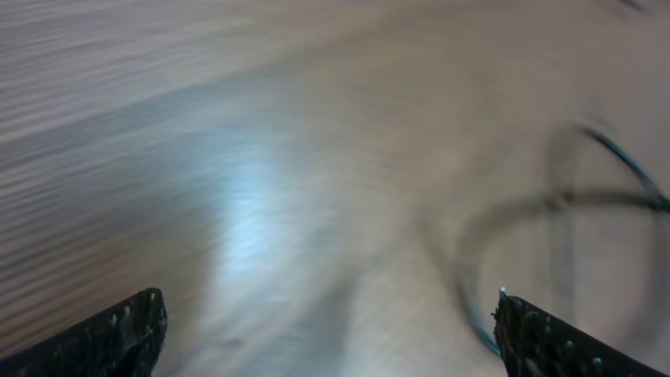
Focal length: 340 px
Depth comparison of the surface at 362,298 and the surface at 515,18: the farther is the surface at 515,18.
Seen from the camera, the surface at 381,96 lies at a depth of 202 mm.
The real-world distance between the surface at 192,245 and the surface at 462,74 is approximately 197 mm.
Between the surface at 462,74 and the surface at 192,245, the one that lies farther from the camera is the surface at 462,74.
Between the surface at 587,252 and the surface at 362,298, the distance is 190 mm.
